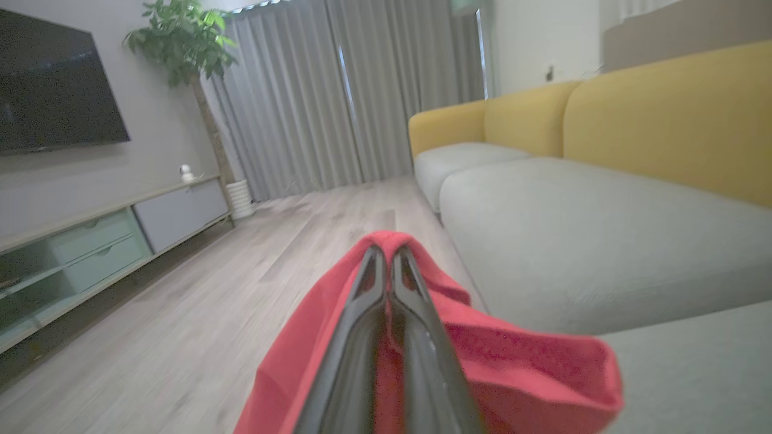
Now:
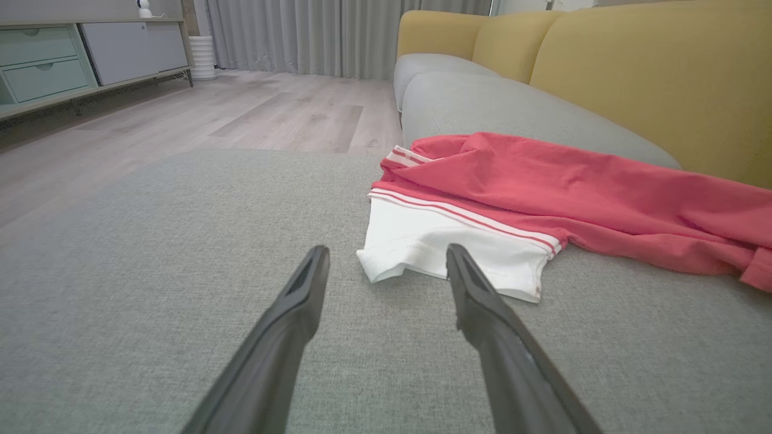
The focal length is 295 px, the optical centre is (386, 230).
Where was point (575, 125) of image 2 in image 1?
[683, 219]
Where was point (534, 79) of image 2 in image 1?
[568, 152]
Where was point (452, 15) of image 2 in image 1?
[456, 108]
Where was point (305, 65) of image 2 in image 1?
[329, 180]
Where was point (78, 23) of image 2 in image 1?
[132, 205]
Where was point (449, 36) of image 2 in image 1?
[457, 125]
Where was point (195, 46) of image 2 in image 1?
[233, 192]
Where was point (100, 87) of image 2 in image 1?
[153, 255]
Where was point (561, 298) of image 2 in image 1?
out of view
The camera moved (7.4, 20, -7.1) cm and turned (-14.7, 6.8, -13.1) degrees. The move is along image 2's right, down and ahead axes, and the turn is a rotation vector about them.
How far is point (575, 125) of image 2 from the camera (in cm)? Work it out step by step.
In image 1: (683, 219)
Lens distortion: too large to triangulate
Depth by eye ≈ 67.0 cm
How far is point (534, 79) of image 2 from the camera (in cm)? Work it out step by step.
In image 1: (568, 152)
Lens distortion: small
With the camera's turn undone = (568, 152) rotated by (14.7, -6.8, 13.1) degrees = (557, 115)
Disparity in y = 115 - 79 = 36 px
Pixels from centre = 115 - 230 = -115 px
Depth = (focal length · move down - pixels from centre · move ahead) / disparity = (295 · 20 - (-115) · (-7.1)) / 36 = (5900 - 816.5) / 36 = 5083.5 / 36 = 141.2 cm
